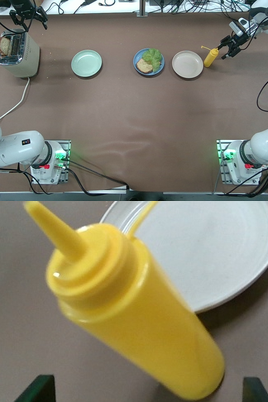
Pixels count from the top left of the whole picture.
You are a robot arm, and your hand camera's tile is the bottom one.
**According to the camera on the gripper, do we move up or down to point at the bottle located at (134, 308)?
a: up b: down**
a

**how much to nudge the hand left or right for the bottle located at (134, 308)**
0.5 cm left

